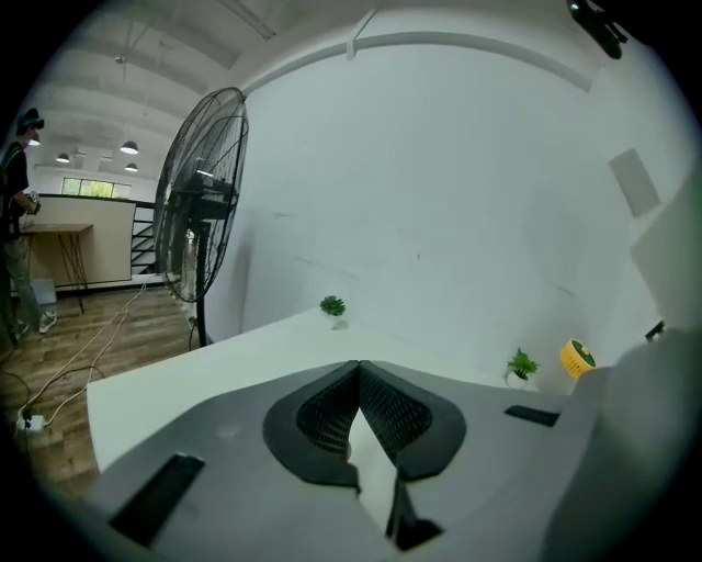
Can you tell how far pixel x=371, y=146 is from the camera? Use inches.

Its depth is about 18.0 inches.

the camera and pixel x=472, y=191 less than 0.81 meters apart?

yes

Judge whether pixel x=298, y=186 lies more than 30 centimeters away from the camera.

yes

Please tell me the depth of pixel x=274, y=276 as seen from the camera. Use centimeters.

Roughly 64.2 centimeters from the viewpoint.

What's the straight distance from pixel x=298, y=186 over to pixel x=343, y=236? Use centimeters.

That's roughly 29.8 centimeters.

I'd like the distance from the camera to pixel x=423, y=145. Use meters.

0.396 meters.

